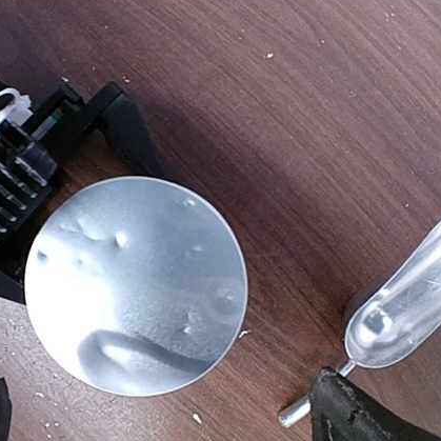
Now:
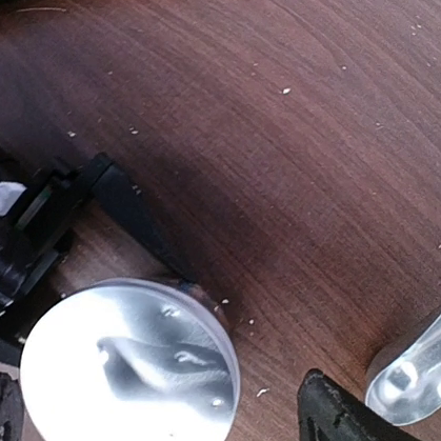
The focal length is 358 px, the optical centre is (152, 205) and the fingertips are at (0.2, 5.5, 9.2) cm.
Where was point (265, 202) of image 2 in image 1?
[248, 151]
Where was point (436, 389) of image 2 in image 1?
[408, 334]
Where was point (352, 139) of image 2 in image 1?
[327, 102]
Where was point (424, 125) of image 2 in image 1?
[393, 98]
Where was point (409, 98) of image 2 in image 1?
[381, 74]
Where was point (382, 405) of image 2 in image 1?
[360, 348]
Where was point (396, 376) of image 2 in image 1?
[370, 320]
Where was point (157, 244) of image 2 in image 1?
[158, 171]
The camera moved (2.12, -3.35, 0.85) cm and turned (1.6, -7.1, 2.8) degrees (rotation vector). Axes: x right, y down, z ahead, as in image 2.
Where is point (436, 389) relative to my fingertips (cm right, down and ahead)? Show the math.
In image 1: (408, 334)
Lens distortion: too large to triangulate
Estimated depth ≈ 15.0 cm
Right of the camera ≈ 17.4 cm
Down from the camera ≈ 11.3 cm
From the fingertips = (right, down, depth) − fingertips = (17.4, 11.3, 15.0) − (0.2, 5.5, 9.2) = (17.2, 5.8, 5.8) cm
Between the fingers? no
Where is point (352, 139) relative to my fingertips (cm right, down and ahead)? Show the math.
In image 1: (327, 102)
Lens distortion: too large to triangulate
Estimated depth ≈ 22.0 cm
Right of the camera ≈ 13.9 cm
Down from the camera ≈ -4.6 cm
From the fingertips = (right, down, depth) − fingertips = (13.9, -4.6, 22.0) − (0.2, 5.5, 9.2) = (13.7, -10.1, 12.8) cm
Between the fingers? no
